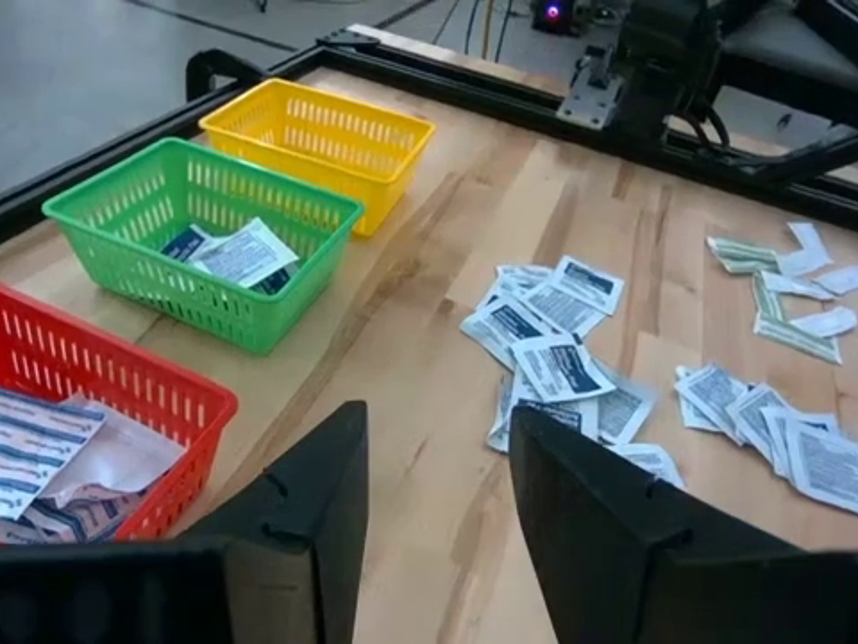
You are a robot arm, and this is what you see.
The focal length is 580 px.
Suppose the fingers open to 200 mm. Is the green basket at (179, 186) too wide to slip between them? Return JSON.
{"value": false}
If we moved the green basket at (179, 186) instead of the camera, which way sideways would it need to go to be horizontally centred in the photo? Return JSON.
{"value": "right"}
